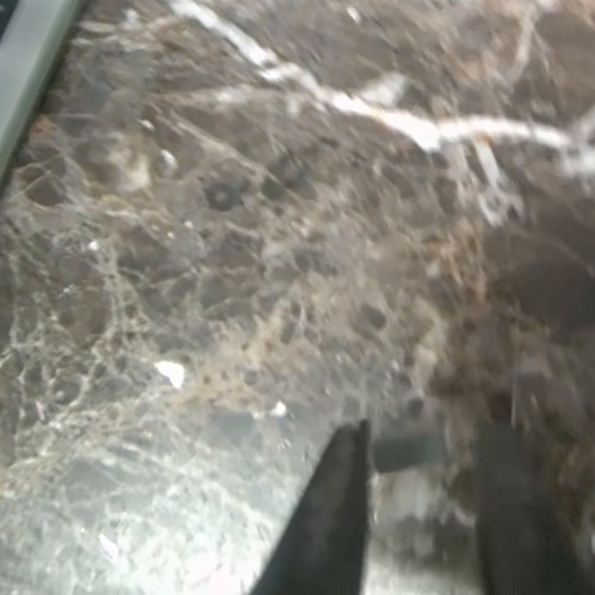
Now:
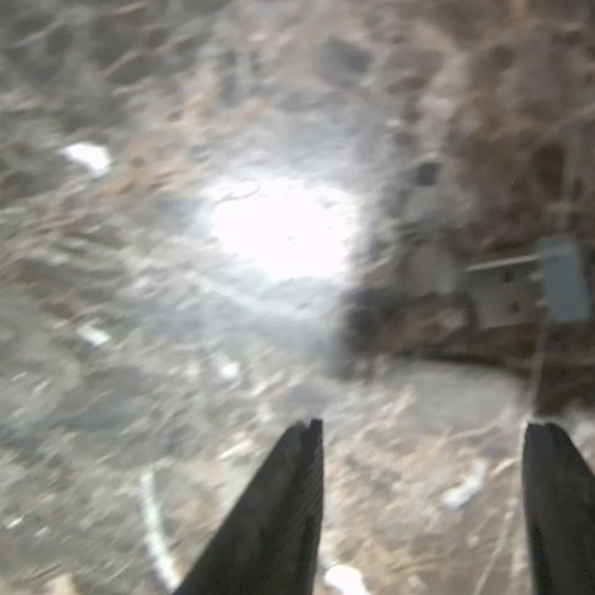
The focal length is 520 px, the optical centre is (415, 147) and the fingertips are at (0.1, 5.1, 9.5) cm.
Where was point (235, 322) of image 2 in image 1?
[237, 538]
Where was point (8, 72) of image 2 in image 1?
[138, 303]
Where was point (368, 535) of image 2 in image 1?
out of view
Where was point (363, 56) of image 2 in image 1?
[382, 317]
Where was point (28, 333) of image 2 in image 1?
[46, 540]
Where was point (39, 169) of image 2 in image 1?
[128, 379]
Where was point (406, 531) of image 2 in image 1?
out of view
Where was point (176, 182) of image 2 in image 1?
[229, 398]
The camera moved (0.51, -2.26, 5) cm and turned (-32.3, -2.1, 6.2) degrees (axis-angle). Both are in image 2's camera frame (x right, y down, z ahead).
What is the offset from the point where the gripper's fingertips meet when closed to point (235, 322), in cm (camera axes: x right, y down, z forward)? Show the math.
Same point in image 1: (237, 538)
Lens distortion: small, but non-square pixels can throw off triangulation
Estimated depth ≈ 10.7 cm
Right of the camera ≈ -3.7 cm
Down from the camera ≈ 3.3 cm
From the fingertips = (right, down, depth) − fingertips = (-3.7, 3.3, 10.7) − (0.1, 5.1, 9.5) = (-3.8, -1.8, 1.2) cm
Would the fingertips close on that exact spot? no
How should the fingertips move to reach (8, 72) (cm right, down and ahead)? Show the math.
Same point in image 1: (138, 303)
Lens distortion: small
Without the rotation = (138, 303) rotated by (32.3, 2.1, -6.2) degrees = (169, 30)
Shift in x = 169 − 8 = 161 px
Pixels from centre = 169 − 415 = -246 px
Depth = (focal length × move right − pixels from centre × move ahead) / shift = (520 × 0.51 − (-246) × 5) / 161 = (265.2 − (-1230)) / 161 = 1495.2 / 161 = 9.3 cm
Right of the camera = (x − centre x) × depth / focal length = (8 − 415) × 9.3 / 520 = -7.3 cm
Down from the camera = (y − centre y) × depth / focal length = (72 − 147) × 9.3 / 520 = -1.3 cm
From the fingertips = (right, down, depth) − fingertips = (-7.3, -1.3, 9.3) − (0.1, 5.1, 9.5) = (-7.4, -6.4, -0.2) cm
Would the fingertips close on that exact spot? no
